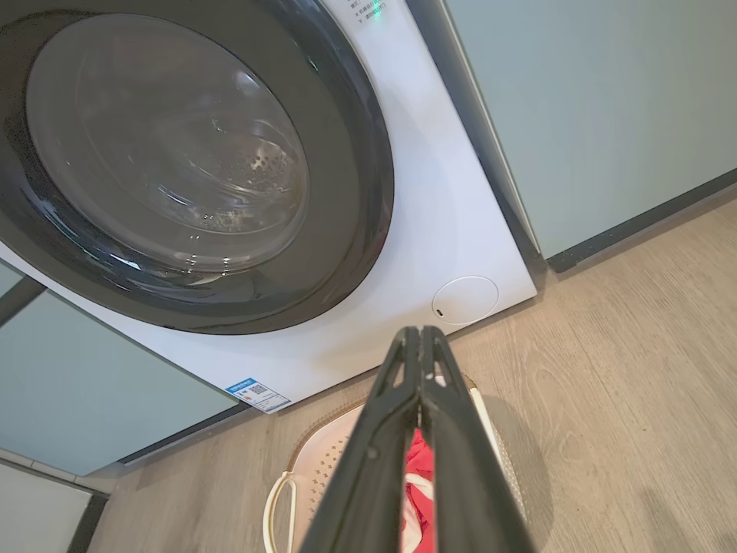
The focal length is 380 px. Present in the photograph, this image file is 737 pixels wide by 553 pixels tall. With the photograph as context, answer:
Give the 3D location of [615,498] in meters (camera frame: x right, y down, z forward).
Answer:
(0.287, 0.261, 0.405)

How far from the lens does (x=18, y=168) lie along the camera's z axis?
17.56 inches

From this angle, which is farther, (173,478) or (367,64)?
(173,478)

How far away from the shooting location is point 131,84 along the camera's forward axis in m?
0.421

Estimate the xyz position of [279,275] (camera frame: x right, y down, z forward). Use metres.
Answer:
(-0.123, -0.002, 0.544)

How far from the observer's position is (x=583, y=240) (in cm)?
56.4

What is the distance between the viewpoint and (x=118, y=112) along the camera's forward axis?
17.42 inches

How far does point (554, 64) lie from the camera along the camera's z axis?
40.5 centimetres

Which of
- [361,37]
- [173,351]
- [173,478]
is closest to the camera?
[361,37]

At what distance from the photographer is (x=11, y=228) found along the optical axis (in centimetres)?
47.5

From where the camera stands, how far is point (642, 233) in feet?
1.999

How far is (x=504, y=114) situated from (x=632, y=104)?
0.169 meters

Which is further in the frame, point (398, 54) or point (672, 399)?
point (672, 399)

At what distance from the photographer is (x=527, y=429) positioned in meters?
0.518

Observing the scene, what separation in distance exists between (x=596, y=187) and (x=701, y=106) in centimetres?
16.3

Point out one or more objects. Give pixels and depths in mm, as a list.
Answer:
- basket [310,457]: 547 mm

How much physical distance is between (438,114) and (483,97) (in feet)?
0.190

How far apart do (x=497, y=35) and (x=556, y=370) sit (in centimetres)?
45.9
